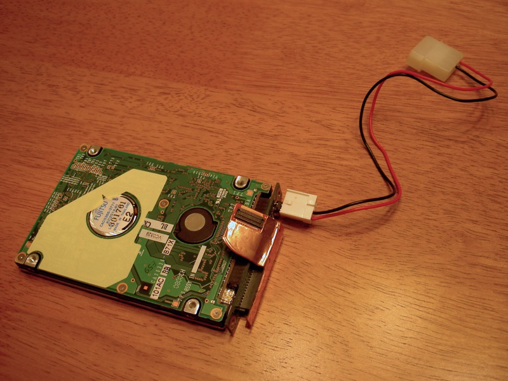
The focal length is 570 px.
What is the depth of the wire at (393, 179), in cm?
27.3
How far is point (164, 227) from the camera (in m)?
0.256
